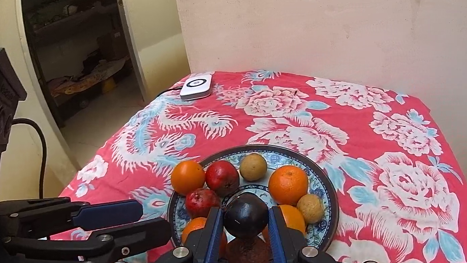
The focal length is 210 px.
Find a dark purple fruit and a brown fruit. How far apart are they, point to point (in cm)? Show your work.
Dark purple fruit: pixel (247, 213), depth ≈ 11.5 cm
Brown fruit: pixel (310, 207), depth ≈ 14.8 cm
Offset in the image plane ≈ 4.8 cm
Depth offset = 14.8 - 11.5 = 3.3 cm
Distance = √(offset in the image plane² + depth offset²) = √(4.8² + 3.3²) = 5.8 cm
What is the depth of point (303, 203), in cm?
15.3
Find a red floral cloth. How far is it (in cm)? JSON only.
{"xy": [410, 215], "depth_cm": 15.0}
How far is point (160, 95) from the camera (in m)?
0.41
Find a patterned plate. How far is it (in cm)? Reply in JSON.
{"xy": [320, 233], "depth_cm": 15.0}
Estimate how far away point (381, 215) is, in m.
0.16
